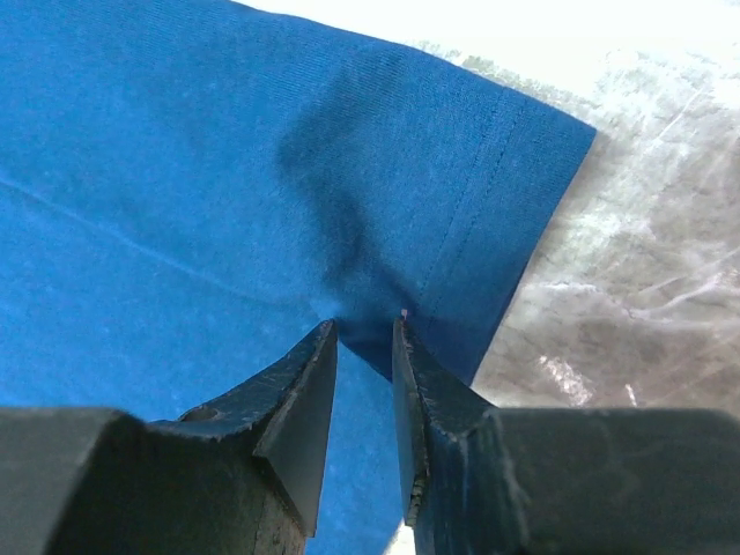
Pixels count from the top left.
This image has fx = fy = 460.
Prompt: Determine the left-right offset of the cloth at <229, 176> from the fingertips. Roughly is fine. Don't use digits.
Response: left by forty-three millimetres

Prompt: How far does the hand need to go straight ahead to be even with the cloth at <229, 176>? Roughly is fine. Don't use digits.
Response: thirty-six millimetres

